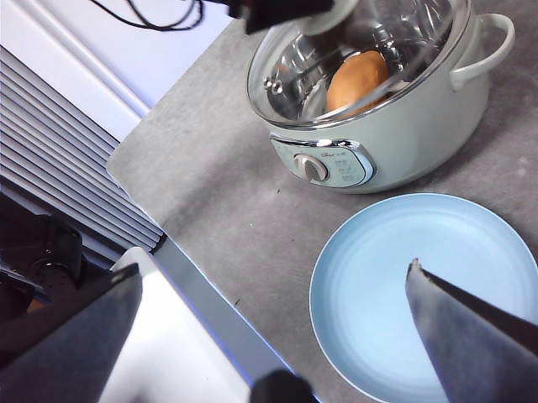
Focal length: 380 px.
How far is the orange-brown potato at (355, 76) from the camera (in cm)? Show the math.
Real span ≈ 7.2 cm
Opposite edges: (326, 96), (382, 60)
Span in pixels = √((382 - 326)² + (96 - 60)²) = 67 px
Depth = focal length × real span / span in pixels = 380 × 7.2 / 67 = 40.8 cm
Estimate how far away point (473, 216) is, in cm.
35.7
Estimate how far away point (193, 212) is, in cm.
59.2
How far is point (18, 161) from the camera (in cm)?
131.7
